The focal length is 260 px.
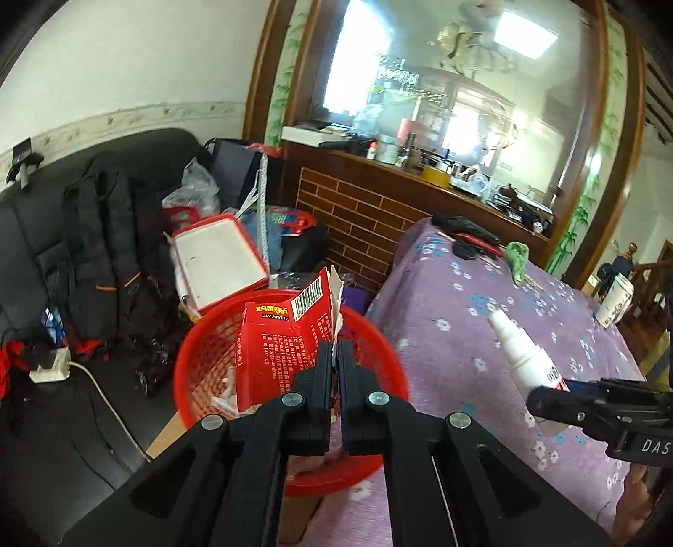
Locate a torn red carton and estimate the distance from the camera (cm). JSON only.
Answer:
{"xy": [278, 349], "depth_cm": 14.6}

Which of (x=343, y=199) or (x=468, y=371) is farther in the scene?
(x=343, y=199)

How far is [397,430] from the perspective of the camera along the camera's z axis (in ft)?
0.210

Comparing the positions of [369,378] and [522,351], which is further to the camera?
[522,351]

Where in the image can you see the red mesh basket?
(202,366)

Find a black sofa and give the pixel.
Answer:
[55, 236]

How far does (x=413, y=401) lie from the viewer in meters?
0.242

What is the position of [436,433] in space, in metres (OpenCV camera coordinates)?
(0.032, 0.048, 0.066)

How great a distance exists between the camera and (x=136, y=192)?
480 millimetres

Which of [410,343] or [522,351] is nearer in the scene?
[522,351]

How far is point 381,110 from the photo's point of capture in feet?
3.174

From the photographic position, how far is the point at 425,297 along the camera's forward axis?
15.79 inches

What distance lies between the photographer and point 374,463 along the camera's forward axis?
6.23 inches

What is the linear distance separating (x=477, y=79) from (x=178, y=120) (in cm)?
135.7

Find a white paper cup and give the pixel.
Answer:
(614, 303)

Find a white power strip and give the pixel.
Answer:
[61, 366]

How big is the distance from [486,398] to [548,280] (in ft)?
2.204

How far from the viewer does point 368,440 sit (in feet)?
0.213

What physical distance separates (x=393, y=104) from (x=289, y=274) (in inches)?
34.30

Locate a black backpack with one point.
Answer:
(105, 253)

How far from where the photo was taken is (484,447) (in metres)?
0.052

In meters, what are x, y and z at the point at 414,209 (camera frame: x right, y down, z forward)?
(0.294, -0.261, 0.899)

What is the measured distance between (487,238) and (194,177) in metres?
0.955
